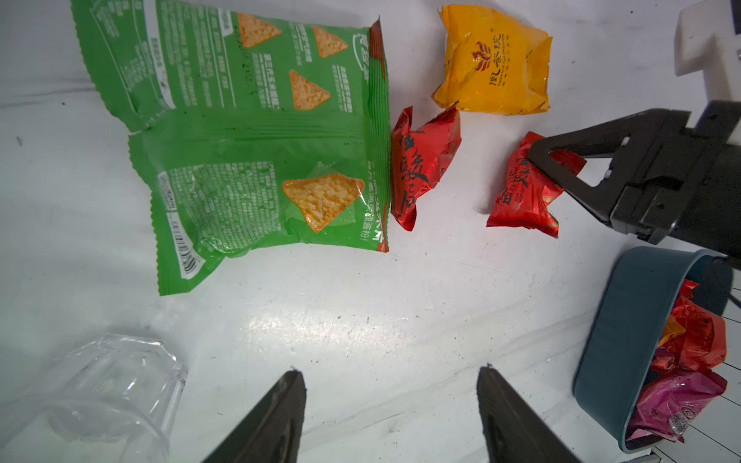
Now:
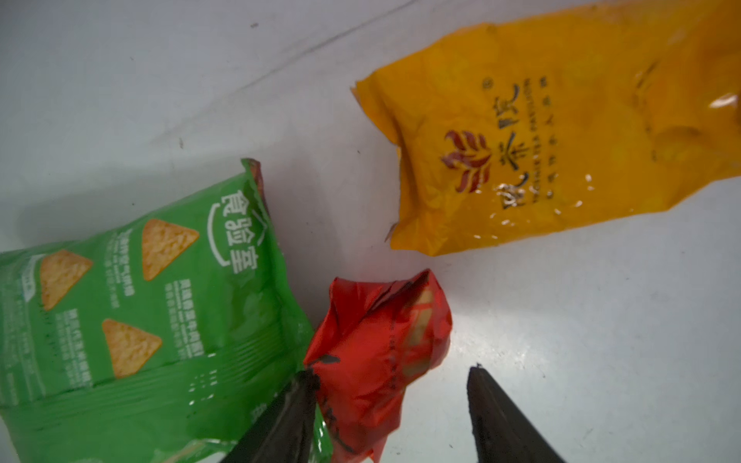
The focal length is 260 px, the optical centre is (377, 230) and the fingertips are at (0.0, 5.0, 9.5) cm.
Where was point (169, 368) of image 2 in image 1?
[332, 113]
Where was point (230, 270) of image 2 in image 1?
[363, 75]
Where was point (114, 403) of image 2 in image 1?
[292, 124]
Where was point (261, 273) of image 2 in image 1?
[368, 89]
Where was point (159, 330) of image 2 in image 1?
[328, 89]
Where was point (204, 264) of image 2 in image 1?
[352, 64]
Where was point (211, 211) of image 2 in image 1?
[353, 38]
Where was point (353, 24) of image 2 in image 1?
out of view
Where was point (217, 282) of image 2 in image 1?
[358, 76]
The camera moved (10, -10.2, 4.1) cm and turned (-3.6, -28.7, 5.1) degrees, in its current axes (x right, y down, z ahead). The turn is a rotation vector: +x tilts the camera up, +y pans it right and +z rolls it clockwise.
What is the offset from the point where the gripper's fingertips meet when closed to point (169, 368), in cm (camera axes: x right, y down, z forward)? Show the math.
Match in image 1: (332, 113)
Lens distortion: small
With the camera's turn undone = (332, 113) rotated by (3.6, 28.7, -5.1) degrees = (454, 87)
Shift in x = 454 − 169 = 285 px
Pixels from centre = 454 − 377 = 77 px
Depth = (focal length × move right − pixels from centre × move ahead) ÷ shift = (260 × 10 − 77 × 4.1) ÷ 285 = (2600 − 315.7) ÷ 285 = 2284.3 ÷ 285 = 8.0 cm
Right of the camera ≈ -6.5 cm
Down from the camera ≈ 4.0 cm
Offset = (right, down, depth) − fingertips = (-6.5, 4.0, 8.0) − (0.0, 5.0, 9.5) = (-6.5, -1.0, -1.5) cm
Is that point where the fingertips would close? no
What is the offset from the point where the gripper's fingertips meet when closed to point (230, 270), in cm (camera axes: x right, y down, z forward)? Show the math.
Match in image 1: (363, 75)
Lens distortion: small
With the camera's turn undone = (363, 75) rotated by (3.6, 28.7, -5.1) degrees = (486, 31)
Shift in x = 486 − 230 = 256 px
Pixels from centre = 486 − 377 = 109 px
Depth = (focal length × move right − pixels from centre × move ahead) ÷ shift = (260 × 10 − 109 × 4.1) ÷ 256 = (2600 − 446.9) ÷ 256 = 2153.1 ÷ 256 = 8.4 cm
Right of the camera = (x − centre x) × depth ÷ focal length = (230 − 377) × 8.4 ÷ 260 = -4.7 cm
Down from the camera = (y − centre y) × depth ÷ focal length = (270 − 230) × 8.4 ÷ 260 = 1.3 cm
Offset = (right, down, depth) − fingertips = (-4.7, 1.3, 8.4) − (0.0, 5.0, 9.5) = (-4.7, -3.7, -1.1) cm
Is that point where the fingertips would close? no
